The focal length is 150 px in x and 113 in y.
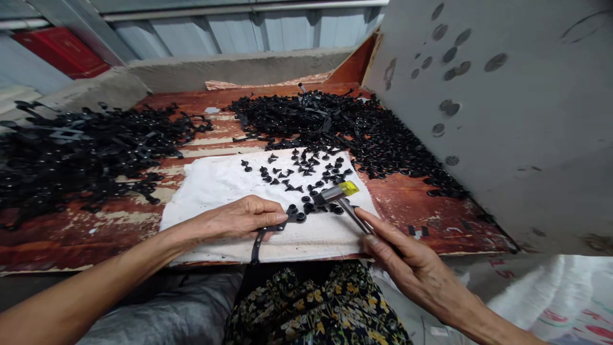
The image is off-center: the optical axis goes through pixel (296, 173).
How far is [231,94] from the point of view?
61.8cm

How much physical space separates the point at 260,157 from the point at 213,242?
0.222 m

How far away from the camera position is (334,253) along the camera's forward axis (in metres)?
0.217

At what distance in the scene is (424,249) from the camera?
15.0cm

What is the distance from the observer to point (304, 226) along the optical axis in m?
0.233

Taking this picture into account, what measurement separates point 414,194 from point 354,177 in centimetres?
11.9

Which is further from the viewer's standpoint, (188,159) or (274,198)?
(188,159)

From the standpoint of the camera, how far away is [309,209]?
248 millimetres

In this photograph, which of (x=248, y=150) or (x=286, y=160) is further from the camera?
(x=248, y=150)

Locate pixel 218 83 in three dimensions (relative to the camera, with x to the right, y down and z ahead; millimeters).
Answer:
(-326, -503, 627)

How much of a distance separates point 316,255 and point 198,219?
6.86 inches

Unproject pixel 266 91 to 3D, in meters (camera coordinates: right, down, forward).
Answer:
(-0.120, -0.452, 0.615)

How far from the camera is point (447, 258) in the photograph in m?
0.457

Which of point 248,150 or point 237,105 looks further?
point 237,105

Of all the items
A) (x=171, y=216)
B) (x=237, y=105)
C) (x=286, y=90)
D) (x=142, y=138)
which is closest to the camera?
(x=171, y=216)

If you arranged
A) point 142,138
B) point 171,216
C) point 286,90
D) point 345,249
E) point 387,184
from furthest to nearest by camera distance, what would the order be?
point 286,90, point 142,138, point 387,184, point 171,216, point 345,249

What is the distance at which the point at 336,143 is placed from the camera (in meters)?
0.343

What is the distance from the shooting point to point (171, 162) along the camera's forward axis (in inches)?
14.61

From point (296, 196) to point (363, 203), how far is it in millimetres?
116

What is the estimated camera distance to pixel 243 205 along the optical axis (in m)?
0.187

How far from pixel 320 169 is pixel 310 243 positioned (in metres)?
0.173

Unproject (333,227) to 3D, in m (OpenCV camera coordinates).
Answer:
(0.057, 0.109, 0.228)

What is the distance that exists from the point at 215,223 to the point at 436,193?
36.3cm
